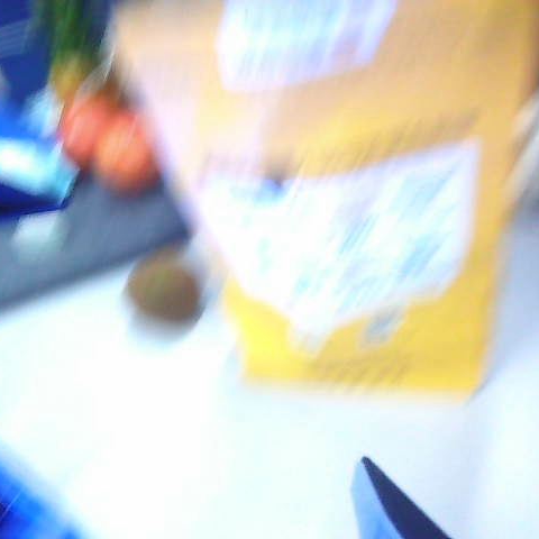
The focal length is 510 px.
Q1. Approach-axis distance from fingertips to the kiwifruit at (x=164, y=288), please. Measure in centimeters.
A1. I'd say 28.1 centimeters.

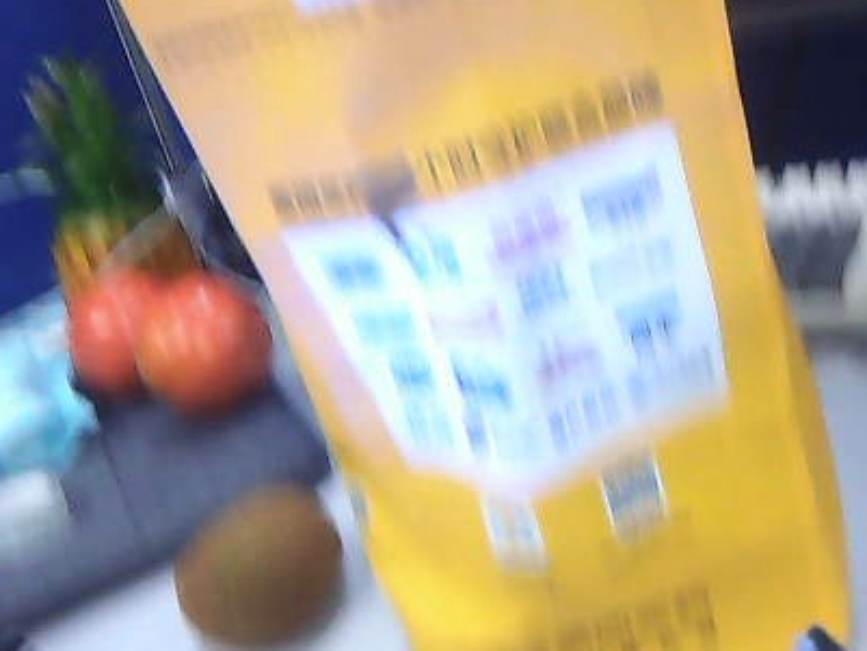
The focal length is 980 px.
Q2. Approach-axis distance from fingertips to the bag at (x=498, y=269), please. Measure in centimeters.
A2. I'd say 16.4 centimeters.

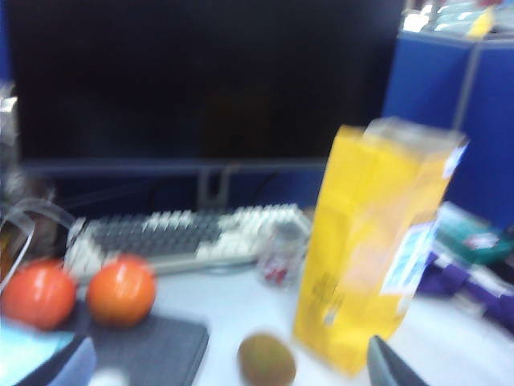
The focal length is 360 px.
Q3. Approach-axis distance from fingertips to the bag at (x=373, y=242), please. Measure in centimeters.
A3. I'd say 24.8 centimeters.

